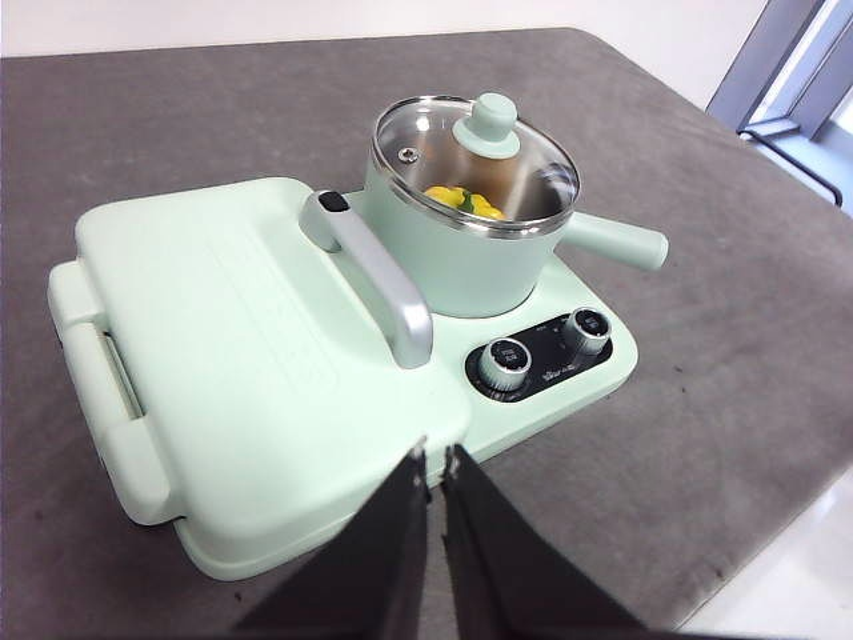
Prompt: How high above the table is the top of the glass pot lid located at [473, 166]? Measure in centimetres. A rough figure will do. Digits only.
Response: 19

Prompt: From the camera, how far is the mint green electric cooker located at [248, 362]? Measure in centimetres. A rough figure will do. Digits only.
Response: 34

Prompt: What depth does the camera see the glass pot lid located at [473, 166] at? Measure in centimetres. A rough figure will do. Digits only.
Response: 42

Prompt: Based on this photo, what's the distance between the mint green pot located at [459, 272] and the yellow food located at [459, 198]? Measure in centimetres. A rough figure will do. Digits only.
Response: 5

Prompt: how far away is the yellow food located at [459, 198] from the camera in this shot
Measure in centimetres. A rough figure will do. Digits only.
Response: 43

